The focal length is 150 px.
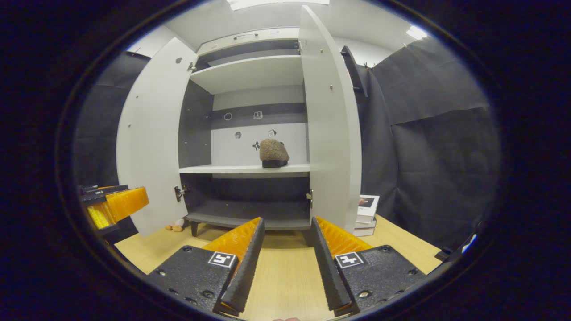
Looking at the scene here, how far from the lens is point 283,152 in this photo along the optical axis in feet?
1.263

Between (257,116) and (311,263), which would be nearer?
(311,263)

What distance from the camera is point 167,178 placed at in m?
0.342

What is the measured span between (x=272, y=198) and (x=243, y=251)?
0.580 m

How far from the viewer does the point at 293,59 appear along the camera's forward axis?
1.309ft

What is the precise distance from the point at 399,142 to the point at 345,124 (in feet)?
3.442

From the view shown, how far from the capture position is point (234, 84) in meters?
0.568

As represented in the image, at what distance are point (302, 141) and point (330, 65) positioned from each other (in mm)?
517

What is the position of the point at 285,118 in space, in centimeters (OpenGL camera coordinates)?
(-0.2, 24.6, -65.6)

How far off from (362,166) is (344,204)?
0.905 metres

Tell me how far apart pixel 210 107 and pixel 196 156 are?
1.074ft

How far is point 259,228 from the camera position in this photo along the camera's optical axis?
126 mm

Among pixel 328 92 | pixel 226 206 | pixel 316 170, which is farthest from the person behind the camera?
pixel 226 206

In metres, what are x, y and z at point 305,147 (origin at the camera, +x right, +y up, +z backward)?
(0.090, 0.086, -0.661)

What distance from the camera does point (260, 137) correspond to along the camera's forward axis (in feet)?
2.206

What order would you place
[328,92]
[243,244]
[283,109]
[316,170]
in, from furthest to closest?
1. [283,109]
2. [316,170]
3. [328,92]
4. [243,244]

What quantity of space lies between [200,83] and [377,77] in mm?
1315

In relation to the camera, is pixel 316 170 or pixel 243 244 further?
pixel 316 170

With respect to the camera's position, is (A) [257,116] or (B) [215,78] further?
(A) [257,116]

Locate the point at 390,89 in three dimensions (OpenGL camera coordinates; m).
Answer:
(0.830, 0.677, -0.755)

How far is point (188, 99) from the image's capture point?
43.9cm

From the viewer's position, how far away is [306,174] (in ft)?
2.080

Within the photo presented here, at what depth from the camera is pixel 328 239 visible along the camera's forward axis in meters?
0.099
